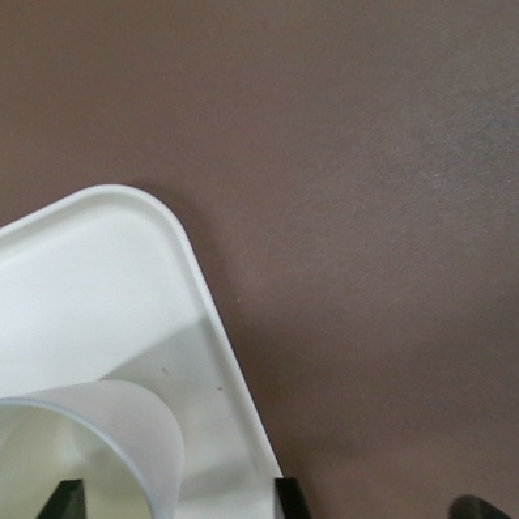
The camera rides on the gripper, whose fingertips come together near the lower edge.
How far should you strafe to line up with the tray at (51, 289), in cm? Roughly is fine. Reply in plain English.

Lining my fingers up with the tray at (51, 289) takes a sideways move of 5 cm to the left.

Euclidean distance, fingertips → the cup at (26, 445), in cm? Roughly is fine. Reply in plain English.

Measured at the fingertips, my distance to the cup at (26, 445) is 6 cm.

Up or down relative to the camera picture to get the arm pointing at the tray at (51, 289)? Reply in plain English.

In the camera picture, the vertical way to aim at the tray at (51, 289) is up.

